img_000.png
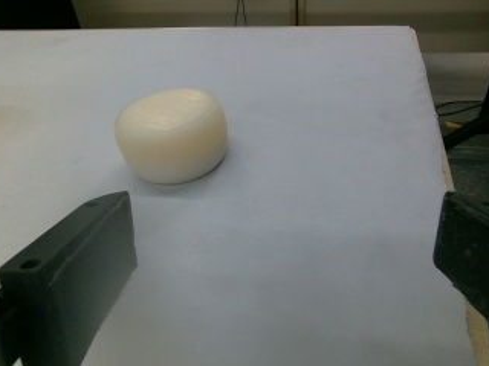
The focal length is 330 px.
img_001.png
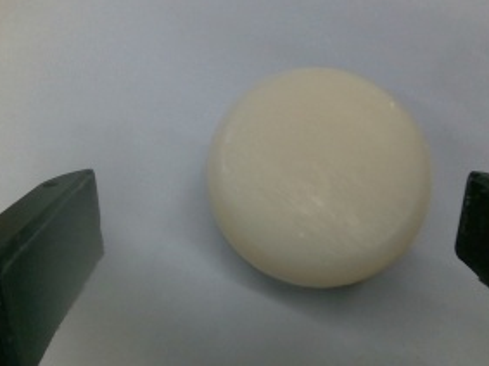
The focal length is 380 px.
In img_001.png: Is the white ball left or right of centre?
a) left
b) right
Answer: b)
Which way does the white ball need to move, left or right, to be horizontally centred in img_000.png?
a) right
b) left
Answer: a)
